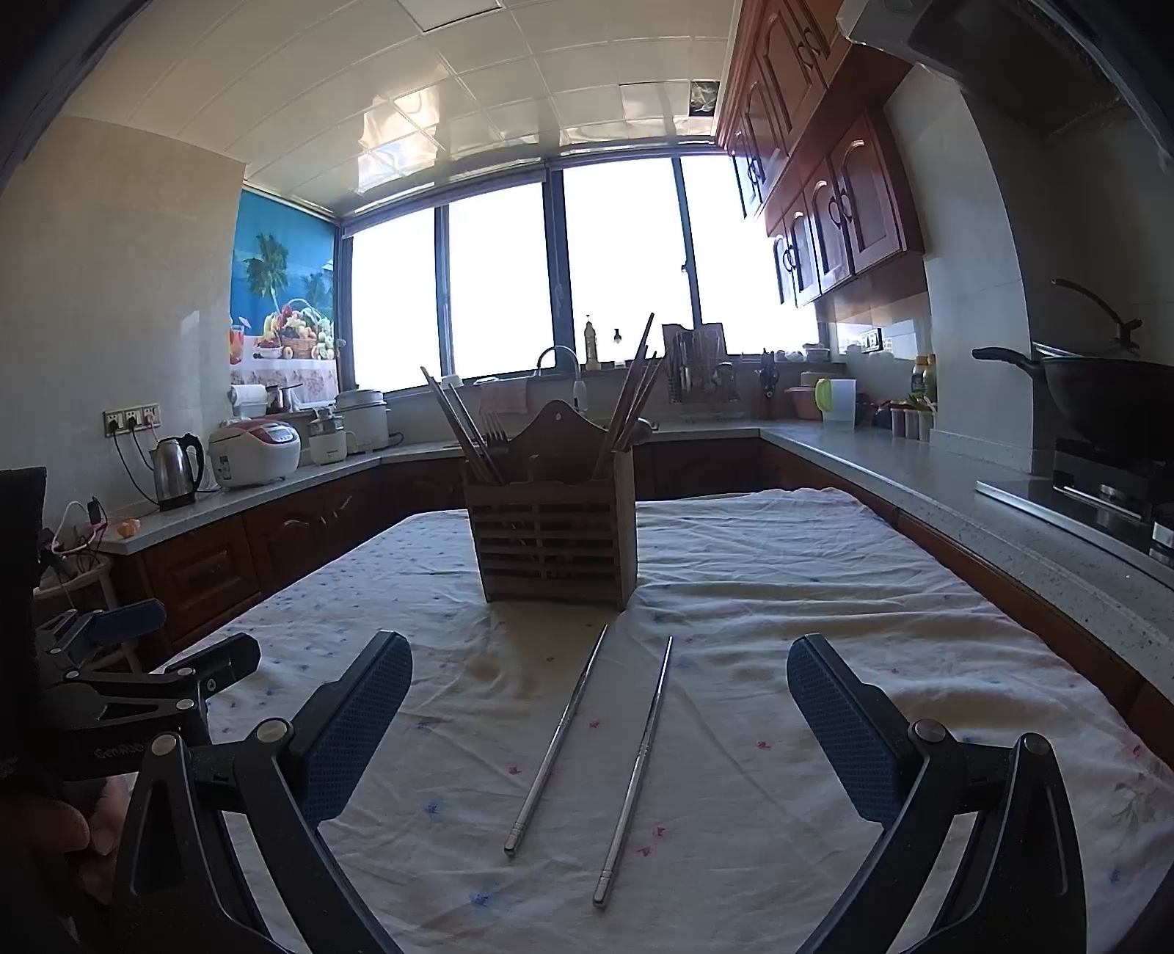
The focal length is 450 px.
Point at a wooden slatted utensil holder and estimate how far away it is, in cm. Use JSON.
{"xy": [552, 534], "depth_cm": 39.1}
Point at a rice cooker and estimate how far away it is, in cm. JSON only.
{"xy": [250, 452], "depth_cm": 109.1}
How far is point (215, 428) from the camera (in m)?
1.28
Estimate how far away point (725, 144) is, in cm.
164.9
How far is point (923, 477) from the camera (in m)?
0.55
